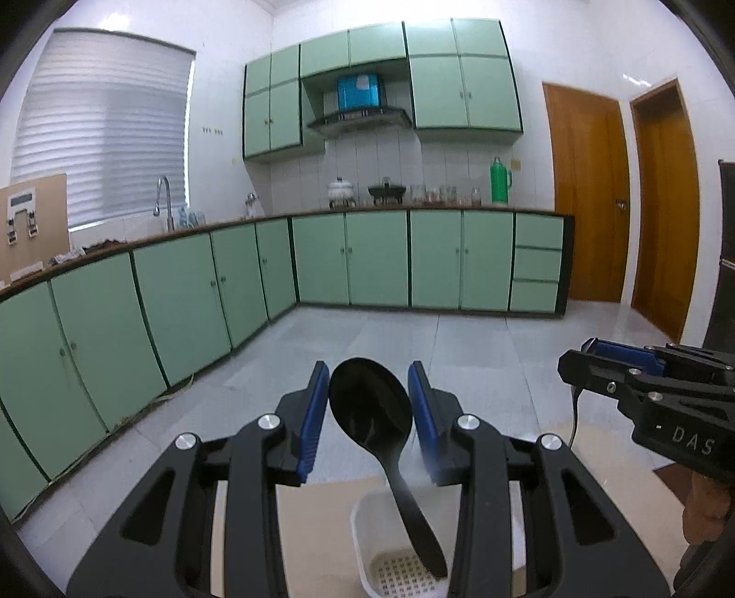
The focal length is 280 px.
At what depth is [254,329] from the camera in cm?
173.3

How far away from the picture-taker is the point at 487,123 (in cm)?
152.1

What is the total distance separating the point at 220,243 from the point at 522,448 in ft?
5.340

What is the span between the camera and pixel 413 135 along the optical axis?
2088mm

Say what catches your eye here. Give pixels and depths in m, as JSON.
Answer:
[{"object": "black spoon", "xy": [370, 407], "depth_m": 0.109}]

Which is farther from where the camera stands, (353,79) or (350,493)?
(353,79)

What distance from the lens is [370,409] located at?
10.9 centimetres

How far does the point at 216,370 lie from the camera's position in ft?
4.473

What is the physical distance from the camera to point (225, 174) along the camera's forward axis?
6.497 feet

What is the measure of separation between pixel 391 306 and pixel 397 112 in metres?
1.457

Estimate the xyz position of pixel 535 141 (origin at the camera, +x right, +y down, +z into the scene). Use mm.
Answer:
(1394, -1339, 1782)

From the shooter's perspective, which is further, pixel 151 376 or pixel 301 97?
pixel 301 97

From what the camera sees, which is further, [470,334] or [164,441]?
[470,334]

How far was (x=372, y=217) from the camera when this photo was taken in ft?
6.246

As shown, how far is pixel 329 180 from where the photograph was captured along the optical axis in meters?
2.430

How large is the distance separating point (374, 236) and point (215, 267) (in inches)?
42.37

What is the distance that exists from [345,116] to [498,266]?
1.543m

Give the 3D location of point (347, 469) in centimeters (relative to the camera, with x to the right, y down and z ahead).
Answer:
(-6.9, 53.9, 79.4)
